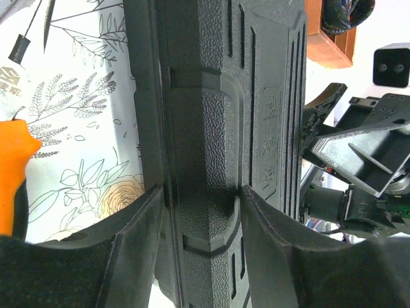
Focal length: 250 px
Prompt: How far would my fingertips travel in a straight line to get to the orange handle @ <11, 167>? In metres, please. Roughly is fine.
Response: About 0.09 metres from the orange handle @ <11, 167>.

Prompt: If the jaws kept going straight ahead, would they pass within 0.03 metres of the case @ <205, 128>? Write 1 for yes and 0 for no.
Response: 0

